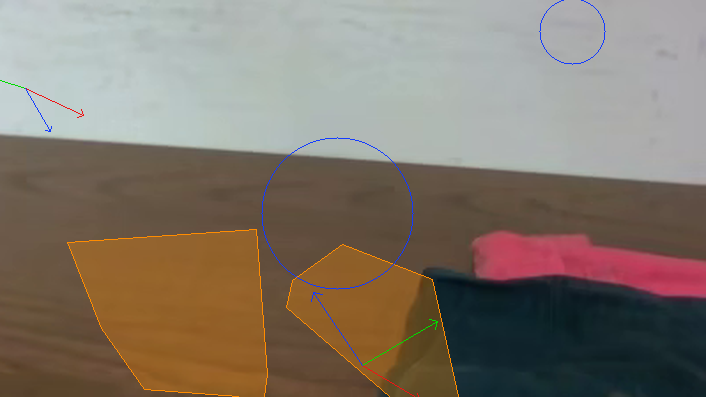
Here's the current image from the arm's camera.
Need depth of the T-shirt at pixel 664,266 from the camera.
around 43.2 centimeters
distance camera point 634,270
around 42.4 centimeters
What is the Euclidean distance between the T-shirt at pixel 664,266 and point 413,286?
around 18.3 centimeters
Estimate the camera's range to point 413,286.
around 42.0 centimeters
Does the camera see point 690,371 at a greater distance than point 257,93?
no
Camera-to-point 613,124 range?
around 59.7 centimeters
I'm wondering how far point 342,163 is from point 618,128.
around 27.6 centimeters
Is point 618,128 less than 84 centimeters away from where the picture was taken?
yes
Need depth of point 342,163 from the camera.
around 60.7 centimeters
